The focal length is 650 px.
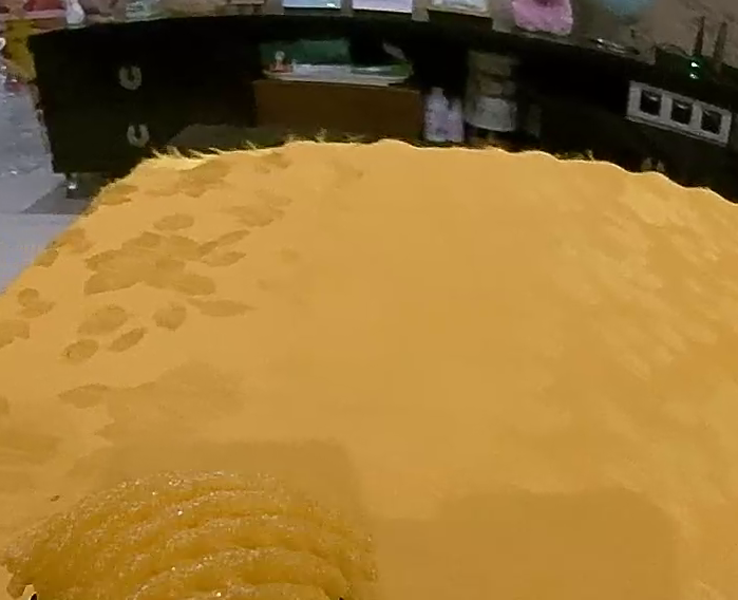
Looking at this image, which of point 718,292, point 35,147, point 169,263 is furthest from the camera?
point 35,147

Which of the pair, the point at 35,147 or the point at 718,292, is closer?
the point at 718,292

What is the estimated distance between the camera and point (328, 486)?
23.0cm

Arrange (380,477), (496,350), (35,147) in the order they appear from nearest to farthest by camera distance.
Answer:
(380,477) → (496,350) → (35,147)

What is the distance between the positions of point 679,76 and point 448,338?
1175 millimetres

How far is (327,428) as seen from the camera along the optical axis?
10.14 inches

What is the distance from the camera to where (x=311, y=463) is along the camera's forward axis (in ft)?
0.79

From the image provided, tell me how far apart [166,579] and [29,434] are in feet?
0.60

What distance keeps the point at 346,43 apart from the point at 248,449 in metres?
1.28

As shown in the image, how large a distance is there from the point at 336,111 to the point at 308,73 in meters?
0.10

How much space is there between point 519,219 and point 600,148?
893 millimetres

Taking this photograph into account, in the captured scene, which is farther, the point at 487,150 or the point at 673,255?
the point at 487,150

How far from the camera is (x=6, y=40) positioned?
1631 mm

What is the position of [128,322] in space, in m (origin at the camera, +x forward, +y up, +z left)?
(0.314, -0.009, 0.120)

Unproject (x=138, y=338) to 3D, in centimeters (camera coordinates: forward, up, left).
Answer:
(30.2, -1.7, 11.1)

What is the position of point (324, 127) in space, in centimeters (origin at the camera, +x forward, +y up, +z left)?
(140.7, 38.1, 8.0)

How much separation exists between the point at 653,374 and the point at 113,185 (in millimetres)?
402

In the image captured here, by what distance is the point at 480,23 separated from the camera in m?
1.26

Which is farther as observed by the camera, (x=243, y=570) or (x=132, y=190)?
(x=132, y=190)

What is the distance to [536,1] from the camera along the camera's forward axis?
4.030 ft

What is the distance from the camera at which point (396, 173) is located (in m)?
0.52

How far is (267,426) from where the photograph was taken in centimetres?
25.5

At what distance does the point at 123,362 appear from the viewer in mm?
284
